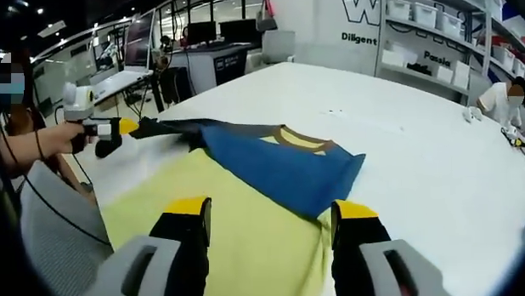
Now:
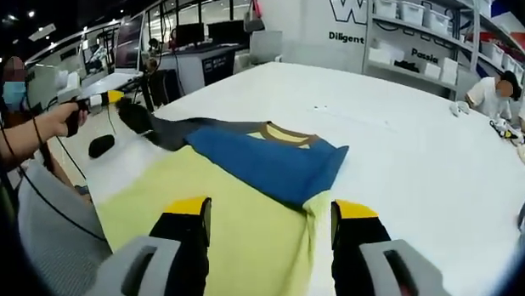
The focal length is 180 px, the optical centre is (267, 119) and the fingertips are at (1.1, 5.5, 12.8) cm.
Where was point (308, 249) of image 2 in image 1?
[322, 262]
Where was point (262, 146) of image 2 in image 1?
[275, 151]
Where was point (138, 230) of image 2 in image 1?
[140, 231]
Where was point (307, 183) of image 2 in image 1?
[321, 192]
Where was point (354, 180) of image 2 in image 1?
[370, 190]
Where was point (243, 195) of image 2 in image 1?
[256, 204]
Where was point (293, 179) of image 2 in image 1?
[307, 188]
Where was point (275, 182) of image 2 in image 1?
[288, 190]
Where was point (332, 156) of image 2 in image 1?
[349, 165]
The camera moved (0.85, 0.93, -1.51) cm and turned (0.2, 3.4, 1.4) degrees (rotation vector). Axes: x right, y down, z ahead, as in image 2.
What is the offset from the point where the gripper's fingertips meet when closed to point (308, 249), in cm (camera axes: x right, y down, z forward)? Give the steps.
In image 1: (322, 262)
Lens distortion: too large to triangulate
Depth by eye ≈ 17.4 cm
Right of the camera ≈ 5.1 cm
Down from the camera ≈ 16.0 cm
Offset = (right, down, depth) - fingertips = (5.1, 16.0, 17.4) - (1.1, 5.5, 12.8) = (4.0, 10.5, 4.6) cm
Between the fingers? no
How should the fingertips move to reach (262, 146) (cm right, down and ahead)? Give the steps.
In image 1: (275, 151)
Lens distortion: small
With the camera's turn undone = (275, 151) rotated by (-0.2, -3.4, -1.4) degrees = (265, 152)
Shift in y = 152 - 146 = 6 px, too small to triangulate
Depth by eye ≈ 36.5 cm
Right of the camera = (x - centre x) * depth / focal length = (262 - 267) * 36.5 / 180 = -1.0 cm
Down from the camera = (y - centre y) * depth / focal length = (146 - 119) * 36.5 / 180 = 5.5 cm
Offset = (right, down, depth) - fingertips = (-1.0, 5.5, 36.5) - (1.1, 5.5, 12.8) = (-2.1, 0.0, 23.7) cm
Between the fingers? no
